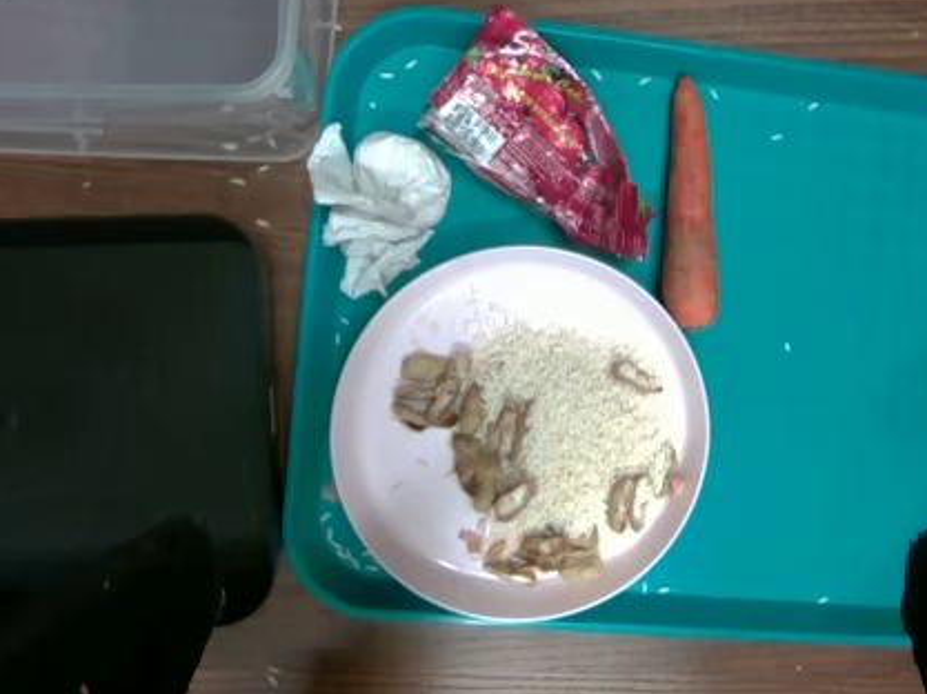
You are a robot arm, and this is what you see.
For alignment with the orange carrot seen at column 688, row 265, is a left correction of the hand required?
(a) No
(b) Yes
(a) No
How long is a straight line from the fingertips to the white tissue?
(a) 0.137 m
(b) 0.071 m
(c) 0.037 m
(d) 0.264 m
(d) 0.264 m
Estimate the distance between the camera and the white dinner plate seen at column 530, row 285.
(a) 0.363 m
(b) 0.146 m
(c) 0.230 m
(d) 0.573 m
(a) 0.363 m
How far should the hand move laterally to line up with the white dinner plate seen at column 530, row 285?
0.017 m to the left
Looking at the image, is the tray seen at column 876, row 163 situated on the gripper's left or right?
(a) right
(b) left
(a) right
Along the tool's pointing axis, how far past the tip is the orange carrot?
(a) 0.257 m
(b) 0.127 m
(a) 0.257 m
